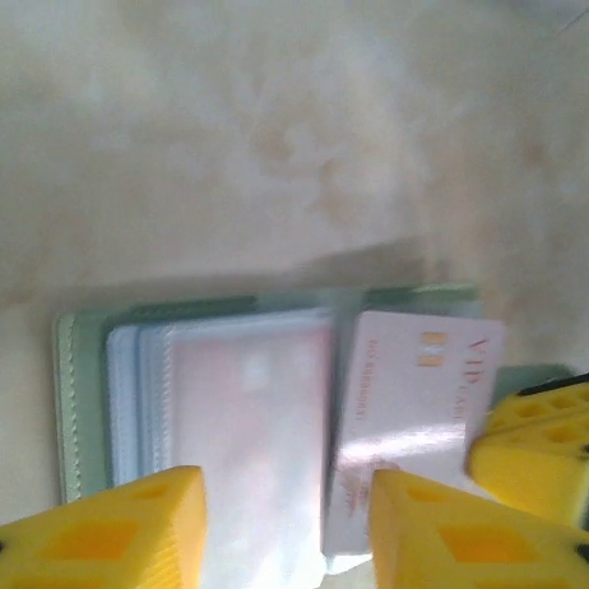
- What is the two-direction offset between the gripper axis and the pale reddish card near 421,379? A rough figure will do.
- 4 centimetres to the right / 2 centimetres down.
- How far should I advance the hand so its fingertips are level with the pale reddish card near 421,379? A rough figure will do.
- 7 centimetres.
